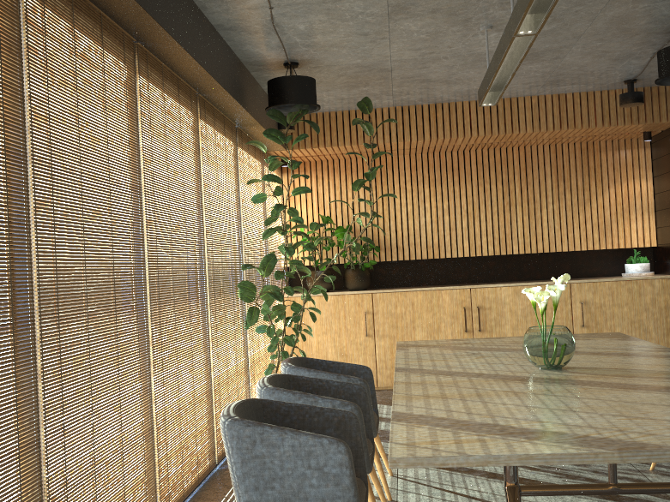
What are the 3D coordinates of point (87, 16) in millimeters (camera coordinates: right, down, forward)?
(-1312, -1242, 3993)

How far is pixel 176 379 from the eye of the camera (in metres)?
5.19

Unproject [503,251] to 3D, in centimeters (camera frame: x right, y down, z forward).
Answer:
(223, 1, 1020)

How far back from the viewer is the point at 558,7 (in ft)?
19.4

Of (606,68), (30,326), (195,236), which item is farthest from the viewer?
(606,68)

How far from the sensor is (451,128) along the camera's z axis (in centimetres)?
915

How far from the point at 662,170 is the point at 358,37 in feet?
17.0

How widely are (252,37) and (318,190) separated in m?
4.36

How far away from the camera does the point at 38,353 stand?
327 cm

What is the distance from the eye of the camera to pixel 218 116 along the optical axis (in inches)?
271

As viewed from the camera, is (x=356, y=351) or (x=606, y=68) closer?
(x=606, y=68)

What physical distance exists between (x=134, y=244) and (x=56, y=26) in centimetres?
137

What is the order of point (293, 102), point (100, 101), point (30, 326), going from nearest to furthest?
point (30, 326)
point (100, 101)
point (293, 102)

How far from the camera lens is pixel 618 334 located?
20.1 ft

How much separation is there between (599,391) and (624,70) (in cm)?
546

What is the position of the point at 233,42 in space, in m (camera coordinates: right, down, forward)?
(-0.84, -1.73, 6.29)

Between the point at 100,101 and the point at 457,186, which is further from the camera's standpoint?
the point at 457,186

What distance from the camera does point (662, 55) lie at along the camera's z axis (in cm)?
669

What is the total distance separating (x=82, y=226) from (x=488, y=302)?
21.9 ft

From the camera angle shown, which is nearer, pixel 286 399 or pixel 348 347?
pixel 286 399

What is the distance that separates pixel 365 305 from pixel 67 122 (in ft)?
21.1

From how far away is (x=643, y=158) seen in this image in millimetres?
10062

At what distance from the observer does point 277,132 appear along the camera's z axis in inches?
282
